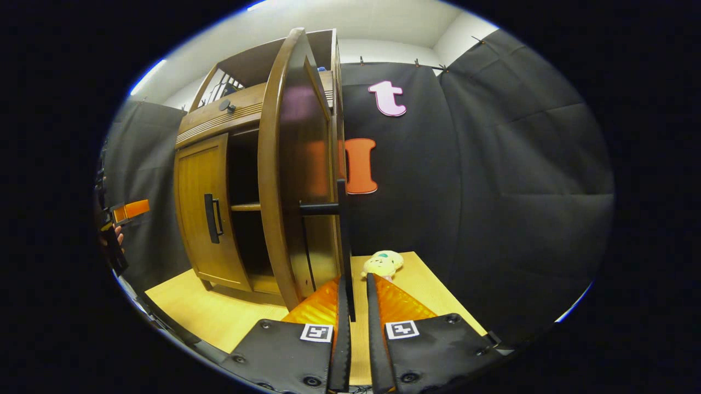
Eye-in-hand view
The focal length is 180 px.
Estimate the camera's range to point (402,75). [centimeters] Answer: roughly 87 cm
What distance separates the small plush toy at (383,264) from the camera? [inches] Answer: roughly 25 in
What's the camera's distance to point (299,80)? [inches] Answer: roughly 5 in
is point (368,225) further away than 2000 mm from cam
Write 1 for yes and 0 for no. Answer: 0
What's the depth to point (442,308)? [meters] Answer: roughly 0.37 m
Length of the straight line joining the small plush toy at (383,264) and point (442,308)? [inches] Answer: roughly 13 in
